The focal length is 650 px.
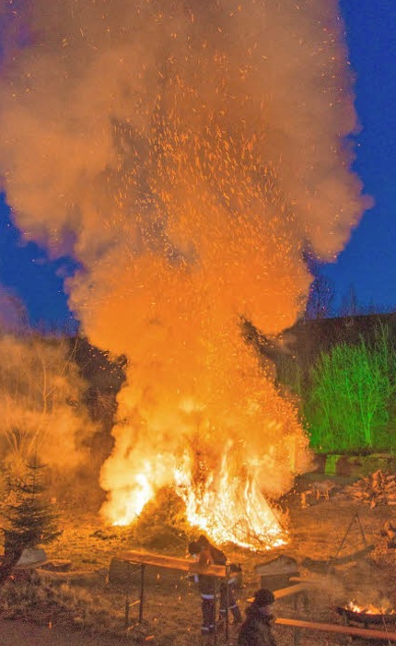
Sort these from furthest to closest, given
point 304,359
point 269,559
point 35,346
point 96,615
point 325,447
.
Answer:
point 304,359 → point 325,447 → point 35,346 → point 269,559 → point 96,615

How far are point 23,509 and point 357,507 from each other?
11035mm

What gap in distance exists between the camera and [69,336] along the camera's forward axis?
1397 inches

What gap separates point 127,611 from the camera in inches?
328

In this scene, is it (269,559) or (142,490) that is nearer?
(269,559)

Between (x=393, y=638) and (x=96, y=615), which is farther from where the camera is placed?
(x=96, y=615)

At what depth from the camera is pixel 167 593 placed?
10.6 meters

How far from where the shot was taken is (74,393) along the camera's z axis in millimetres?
24556

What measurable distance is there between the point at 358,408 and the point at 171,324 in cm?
1861

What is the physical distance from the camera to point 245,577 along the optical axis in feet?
38.4

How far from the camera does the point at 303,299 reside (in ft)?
61.8

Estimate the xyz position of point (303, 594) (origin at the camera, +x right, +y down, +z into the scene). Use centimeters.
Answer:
(152, 391, 918)

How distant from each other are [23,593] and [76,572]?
2.38m

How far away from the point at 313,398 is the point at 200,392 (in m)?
18.6

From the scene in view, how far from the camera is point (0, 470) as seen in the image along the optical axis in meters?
19.3

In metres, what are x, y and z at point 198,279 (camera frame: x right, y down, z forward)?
(0.01, -1.12, 17.06)

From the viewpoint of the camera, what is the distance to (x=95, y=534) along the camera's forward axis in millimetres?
15569

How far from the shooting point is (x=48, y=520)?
13889mm

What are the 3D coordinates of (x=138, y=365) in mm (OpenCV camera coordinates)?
(-1607, 1159, 17574)

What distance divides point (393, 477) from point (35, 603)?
16.2m

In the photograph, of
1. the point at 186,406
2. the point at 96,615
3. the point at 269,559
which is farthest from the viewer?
the point at 186,406

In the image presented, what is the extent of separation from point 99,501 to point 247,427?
19.9 feet

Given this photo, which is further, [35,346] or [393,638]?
[35,346]
